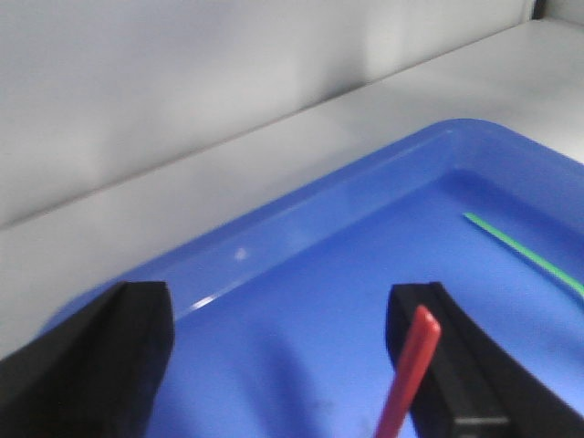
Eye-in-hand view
<question>camera-to-point at <306, 34> minus camera-to-point at <88, 378>, in inches? Number only.</question>
<answer>12.9</answer>
<question>How much distance separates the camera from the point at <38, 416>, in inches? Number only.</question>
<answer>2.6</answer>
<question>Compare the point at <270, 371> with the point at <529, 234>: which one is closer to the camera?</question>
<answer>point at <270, 371></answer>
